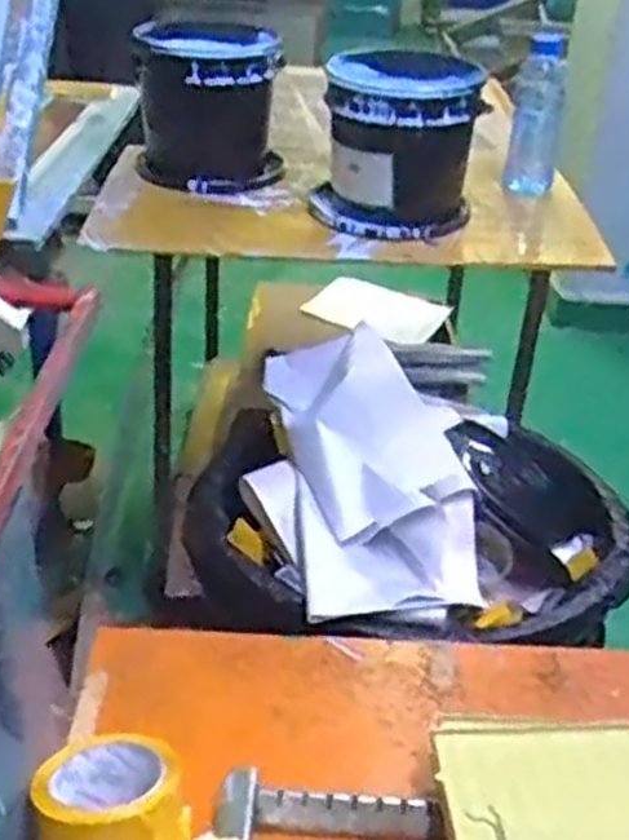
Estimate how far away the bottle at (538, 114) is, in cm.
145.1
